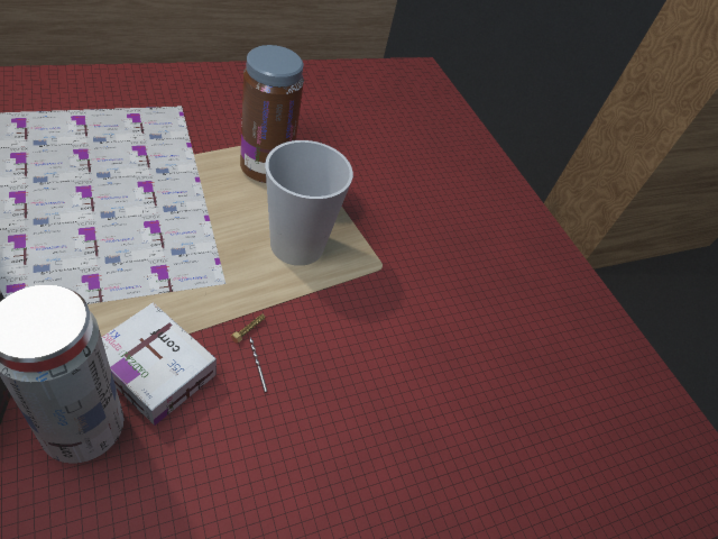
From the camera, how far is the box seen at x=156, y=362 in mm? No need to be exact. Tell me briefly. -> The camera is 465 mm from the box seen at x=156, y=362.
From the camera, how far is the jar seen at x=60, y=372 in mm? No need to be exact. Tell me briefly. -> The camera is 335 mm from the jar seen at x=60, y=372.
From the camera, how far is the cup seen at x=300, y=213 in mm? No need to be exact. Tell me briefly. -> The camera is 525 mm from the cup seen at x=300, y=213.
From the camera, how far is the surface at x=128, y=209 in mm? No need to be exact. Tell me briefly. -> The camera is 601 mm from the surface at x=128, y=209.
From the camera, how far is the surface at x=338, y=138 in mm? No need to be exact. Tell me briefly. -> The camera is 752 mm from the surface at x=338, y=138.
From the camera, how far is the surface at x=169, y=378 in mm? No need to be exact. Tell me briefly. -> The camera is 458 mm from the surface at x=169, y=378.
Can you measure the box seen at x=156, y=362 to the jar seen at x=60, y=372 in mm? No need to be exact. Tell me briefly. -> That's roughly 131 mm.
